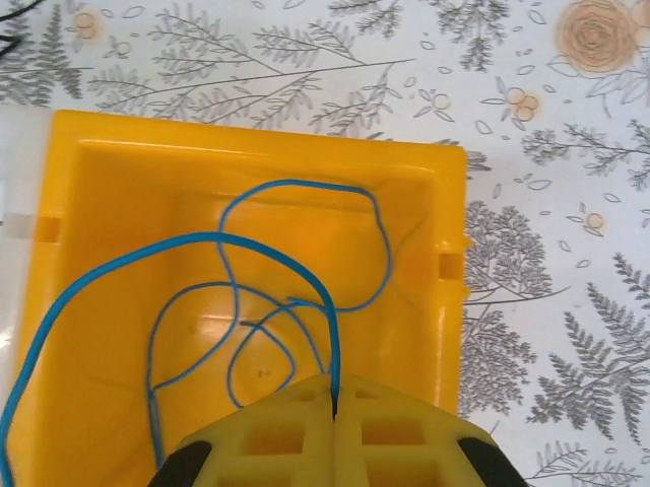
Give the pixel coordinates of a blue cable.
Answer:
(305, 183)

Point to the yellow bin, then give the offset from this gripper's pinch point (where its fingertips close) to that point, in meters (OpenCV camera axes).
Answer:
(254,152), offset (-0.023, -0.062, 0.023)

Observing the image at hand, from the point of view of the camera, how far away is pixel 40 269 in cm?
10.9

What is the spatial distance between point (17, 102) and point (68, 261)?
5.23 inches

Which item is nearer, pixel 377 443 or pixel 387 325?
pixel 377 443

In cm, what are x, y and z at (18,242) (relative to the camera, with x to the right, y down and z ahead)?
(-14.6, 0.0, 18.5)

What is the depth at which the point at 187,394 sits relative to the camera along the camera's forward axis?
7.11 inches

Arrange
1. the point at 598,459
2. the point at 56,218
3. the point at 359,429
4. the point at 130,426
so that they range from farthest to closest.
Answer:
the point at 598,459, the point at 130,426, the point at 56,218, the point at 359,429

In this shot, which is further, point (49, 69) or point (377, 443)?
point (49, 69)

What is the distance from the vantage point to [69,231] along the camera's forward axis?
0.112 m

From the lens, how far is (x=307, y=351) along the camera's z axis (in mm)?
182

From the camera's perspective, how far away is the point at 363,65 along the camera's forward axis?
19.4 cm

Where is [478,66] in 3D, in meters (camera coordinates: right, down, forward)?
(0.074, -0.087, 0.194)

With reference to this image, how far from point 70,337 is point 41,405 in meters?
0.020

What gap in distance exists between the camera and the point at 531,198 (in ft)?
0.624

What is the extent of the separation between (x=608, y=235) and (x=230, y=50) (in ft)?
0.674

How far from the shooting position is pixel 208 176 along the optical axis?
0.143 metres

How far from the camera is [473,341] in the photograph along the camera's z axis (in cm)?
18.6

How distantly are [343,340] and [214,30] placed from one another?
163 millimetres
